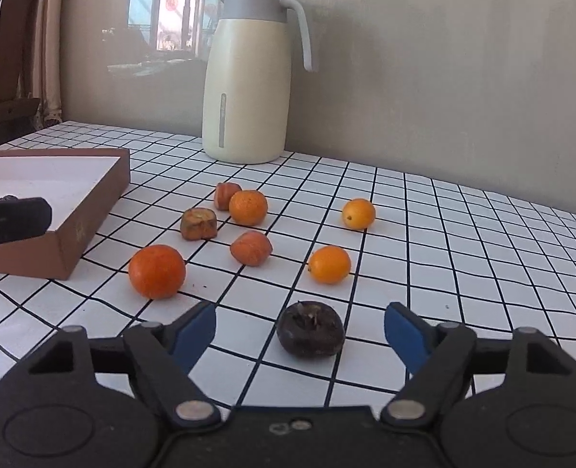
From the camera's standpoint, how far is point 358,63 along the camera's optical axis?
536mm

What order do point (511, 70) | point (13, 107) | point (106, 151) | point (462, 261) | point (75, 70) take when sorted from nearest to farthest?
point (462, 261)
point (106, 151)
point (511, 70)
point (13, 107)
point (75, 70)

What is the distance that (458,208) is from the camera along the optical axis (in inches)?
18.13

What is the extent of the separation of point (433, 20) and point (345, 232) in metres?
0.39

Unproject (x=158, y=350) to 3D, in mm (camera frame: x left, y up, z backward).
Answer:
(31, -28, -78)

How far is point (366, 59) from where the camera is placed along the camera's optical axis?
53.0 centimetres

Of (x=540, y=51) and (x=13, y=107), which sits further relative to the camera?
(x=13, y=107)

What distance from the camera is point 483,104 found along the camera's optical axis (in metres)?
0.50

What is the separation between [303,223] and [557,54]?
1.709 ft

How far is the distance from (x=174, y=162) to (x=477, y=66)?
0.51 meters

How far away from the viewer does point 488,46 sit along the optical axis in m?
0.46

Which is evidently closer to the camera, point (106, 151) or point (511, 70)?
point (106, 151)

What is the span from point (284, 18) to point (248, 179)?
0.24m

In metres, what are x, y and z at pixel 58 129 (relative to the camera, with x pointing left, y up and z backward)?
(0.508, 0.224, -0.649)

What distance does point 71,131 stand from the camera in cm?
64.1

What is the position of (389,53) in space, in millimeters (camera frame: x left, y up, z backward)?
(-164, 294, -514)

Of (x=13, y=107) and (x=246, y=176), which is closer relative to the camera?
(x=246, y=176)

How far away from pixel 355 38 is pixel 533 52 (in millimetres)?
310

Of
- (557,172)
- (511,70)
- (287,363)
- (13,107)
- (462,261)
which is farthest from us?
(13,107)

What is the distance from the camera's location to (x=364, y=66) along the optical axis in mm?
535

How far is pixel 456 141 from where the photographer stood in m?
0.54

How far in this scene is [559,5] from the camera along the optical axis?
1.233ft

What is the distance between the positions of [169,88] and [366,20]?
397mm
